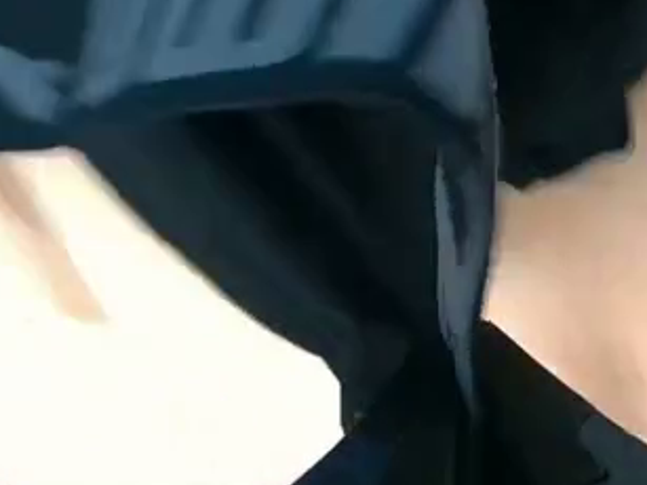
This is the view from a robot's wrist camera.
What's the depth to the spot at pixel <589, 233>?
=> Around 5.5 inches.
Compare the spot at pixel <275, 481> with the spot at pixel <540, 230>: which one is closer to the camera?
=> The spot at pixel <540, 230>.
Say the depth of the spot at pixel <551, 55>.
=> Around 4.9 inches.
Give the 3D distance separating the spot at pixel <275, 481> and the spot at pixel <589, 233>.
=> Around 4.9 inches.
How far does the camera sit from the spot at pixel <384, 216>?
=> Around 5.2 inches.
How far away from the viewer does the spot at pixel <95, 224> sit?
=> Around 7.7 inches.
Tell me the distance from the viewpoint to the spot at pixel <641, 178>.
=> Around 5.1 inches.
